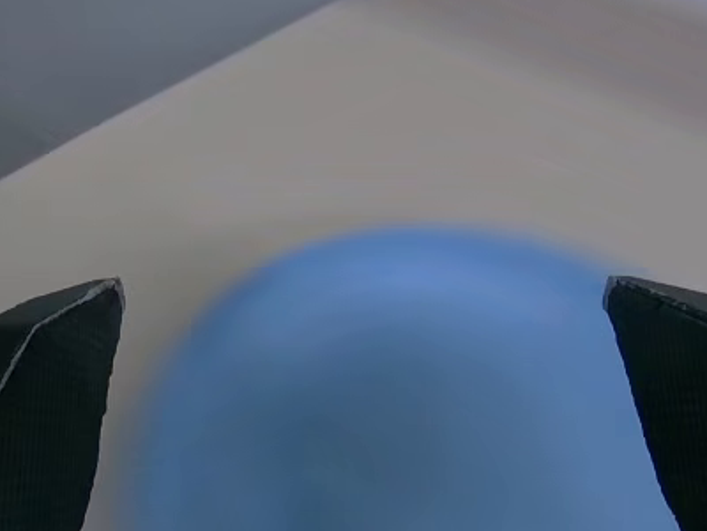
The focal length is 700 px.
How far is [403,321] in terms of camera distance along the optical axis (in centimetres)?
22.8

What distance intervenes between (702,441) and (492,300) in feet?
0.521

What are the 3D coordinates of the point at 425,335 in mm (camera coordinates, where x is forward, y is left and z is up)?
(226, -22, -22)

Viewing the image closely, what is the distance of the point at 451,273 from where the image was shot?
243 mm

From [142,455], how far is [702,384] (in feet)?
0.460

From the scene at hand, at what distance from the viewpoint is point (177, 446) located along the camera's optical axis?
0.601ft

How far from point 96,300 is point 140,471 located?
3.94 inches

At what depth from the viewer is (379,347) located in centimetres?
21.9

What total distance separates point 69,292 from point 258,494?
103mm

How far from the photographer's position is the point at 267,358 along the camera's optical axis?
20.8 cm

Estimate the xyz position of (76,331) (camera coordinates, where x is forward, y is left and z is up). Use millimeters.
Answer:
(83, 34, -8)

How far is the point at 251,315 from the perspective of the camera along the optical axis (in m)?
0.217

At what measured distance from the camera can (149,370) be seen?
0.201m

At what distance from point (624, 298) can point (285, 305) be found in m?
0.135

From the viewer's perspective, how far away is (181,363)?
20.2cm

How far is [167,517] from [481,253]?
13.7cm

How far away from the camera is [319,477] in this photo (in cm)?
18.3

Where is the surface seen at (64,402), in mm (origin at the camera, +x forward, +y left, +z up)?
(77, 33, -16)
